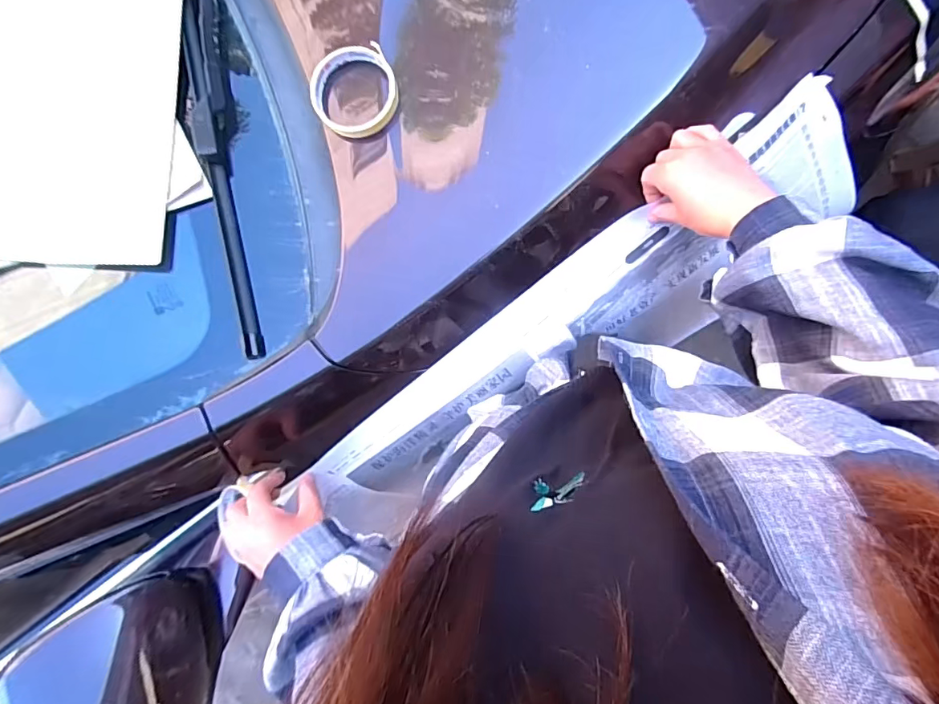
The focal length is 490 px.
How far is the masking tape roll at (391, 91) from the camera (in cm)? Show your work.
Edge pixels: (354, 45), (354, 141)
Real span ≈ 9.8 cm
Span in pixels = 141 − 45 = 96 px
Distance = focal length × real span ÷ span in pixels = 490 × 9.8 ÷ 96 = 50.0 cm
